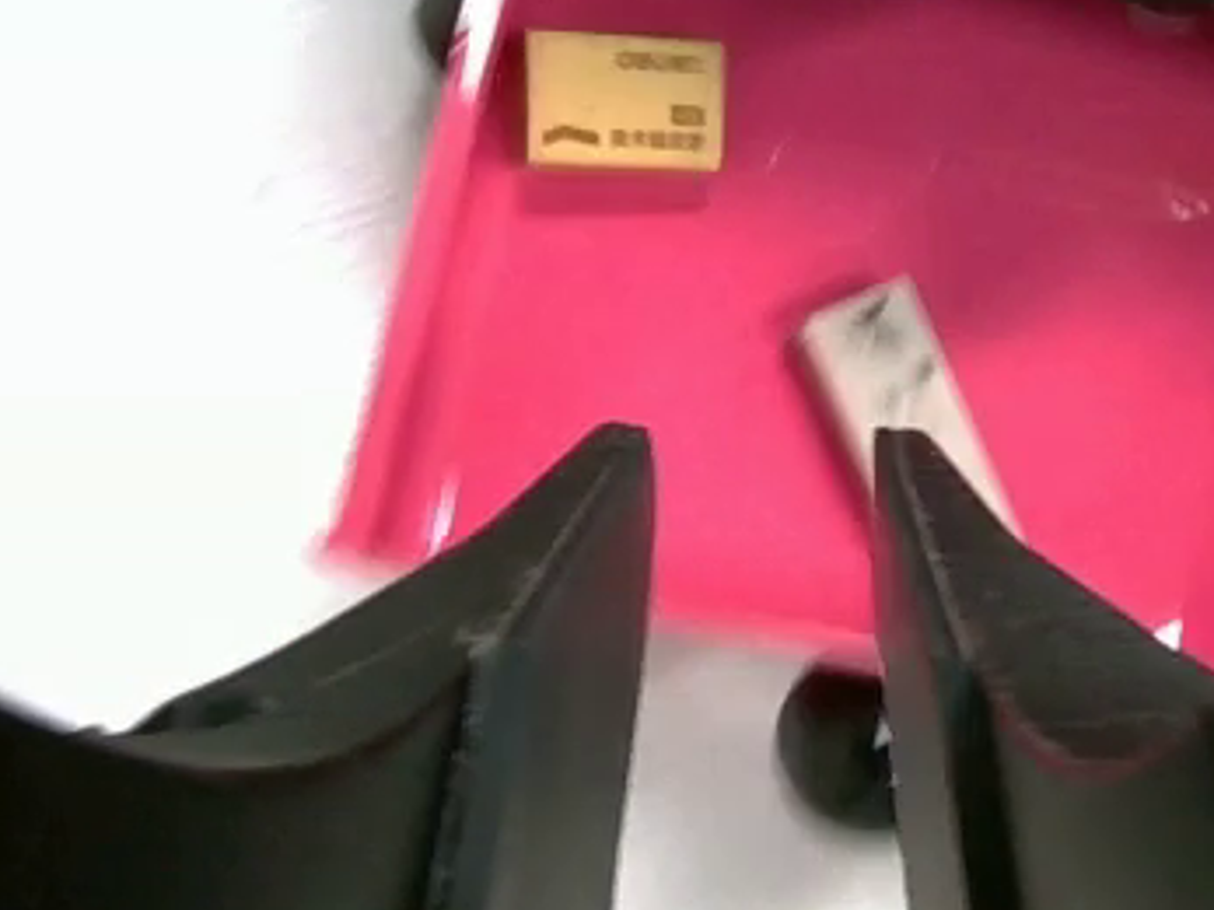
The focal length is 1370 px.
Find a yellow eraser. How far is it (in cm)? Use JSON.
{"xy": [624, 99], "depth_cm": 22.2}
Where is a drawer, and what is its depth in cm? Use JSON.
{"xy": [1156, 250], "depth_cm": 25.8}
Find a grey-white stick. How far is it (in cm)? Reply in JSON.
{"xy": [893, 383], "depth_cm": 23.0}
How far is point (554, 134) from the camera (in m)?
0.217
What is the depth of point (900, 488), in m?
0.123
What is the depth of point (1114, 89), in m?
0.261
